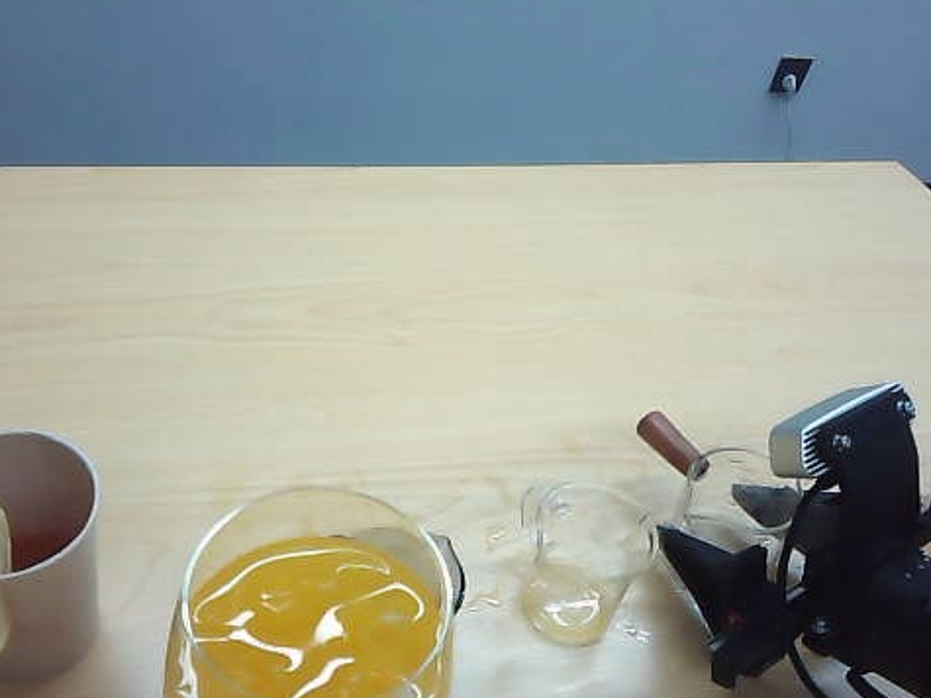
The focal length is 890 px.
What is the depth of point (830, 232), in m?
0.799
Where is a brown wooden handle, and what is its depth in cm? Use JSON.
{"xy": [657, 430], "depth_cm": 50.9}
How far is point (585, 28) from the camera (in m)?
1.904
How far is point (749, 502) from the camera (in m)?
0.461
